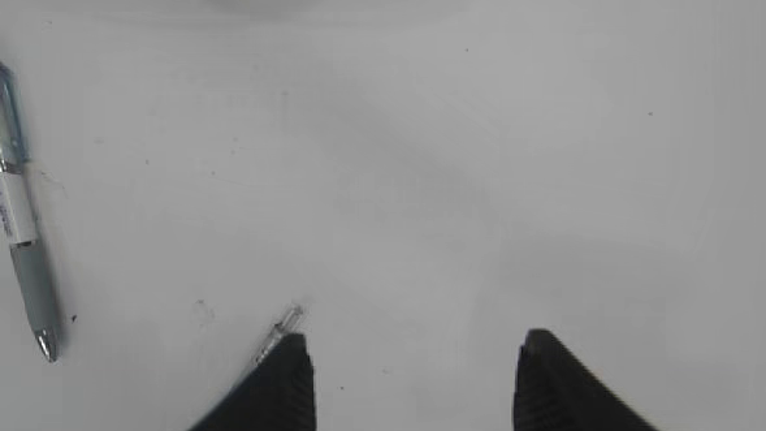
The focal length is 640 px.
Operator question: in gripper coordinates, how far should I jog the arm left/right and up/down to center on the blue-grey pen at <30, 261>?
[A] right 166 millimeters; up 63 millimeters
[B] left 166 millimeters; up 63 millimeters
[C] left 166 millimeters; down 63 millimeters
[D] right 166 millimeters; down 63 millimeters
[C] left 166 millimeters; down 63 millimeters
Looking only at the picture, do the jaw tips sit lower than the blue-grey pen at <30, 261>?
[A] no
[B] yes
[B] yes
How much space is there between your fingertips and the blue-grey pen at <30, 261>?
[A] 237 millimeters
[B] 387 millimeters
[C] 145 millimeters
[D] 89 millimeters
[A] 237 millimeters
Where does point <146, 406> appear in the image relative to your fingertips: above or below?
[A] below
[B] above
[A] below
